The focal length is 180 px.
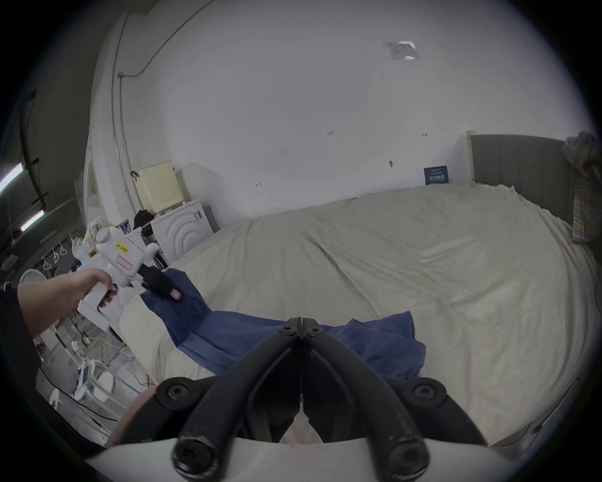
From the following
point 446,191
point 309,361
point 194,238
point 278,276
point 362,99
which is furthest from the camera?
point 194,238

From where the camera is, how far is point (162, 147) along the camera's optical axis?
144.9cm

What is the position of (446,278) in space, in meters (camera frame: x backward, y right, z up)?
(-0.290, 0.308, -0.078)

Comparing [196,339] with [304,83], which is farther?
[304,83]

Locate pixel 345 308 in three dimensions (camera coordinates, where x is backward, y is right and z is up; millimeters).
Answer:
(-332, 90, -134)

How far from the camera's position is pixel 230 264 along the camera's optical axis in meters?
0.687

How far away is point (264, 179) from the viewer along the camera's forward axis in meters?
1.302

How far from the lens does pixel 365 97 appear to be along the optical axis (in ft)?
2.713

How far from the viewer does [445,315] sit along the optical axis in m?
0.225

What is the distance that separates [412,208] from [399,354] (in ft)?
2.161

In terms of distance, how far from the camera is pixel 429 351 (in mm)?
188

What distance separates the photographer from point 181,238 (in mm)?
1217

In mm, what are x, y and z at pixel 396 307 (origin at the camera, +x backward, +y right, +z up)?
(-289, 179, -123)

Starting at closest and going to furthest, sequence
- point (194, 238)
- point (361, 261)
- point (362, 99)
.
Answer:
1. point (361, 261)
2. point (362, 99)
3. point (194, 238)

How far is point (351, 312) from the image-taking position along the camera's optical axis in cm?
31.9

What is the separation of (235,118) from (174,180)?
0.853m

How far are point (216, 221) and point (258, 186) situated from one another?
0.643 meters

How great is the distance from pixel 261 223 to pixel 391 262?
0.932m

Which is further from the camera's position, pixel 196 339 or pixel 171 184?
pixel 171 184

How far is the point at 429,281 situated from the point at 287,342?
0.358 metres

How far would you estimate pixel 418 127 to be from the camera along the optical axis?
808 mm

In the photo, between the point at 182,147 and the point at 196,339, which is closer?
the point at 196,339

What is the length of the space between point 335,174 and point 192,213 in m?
1.205
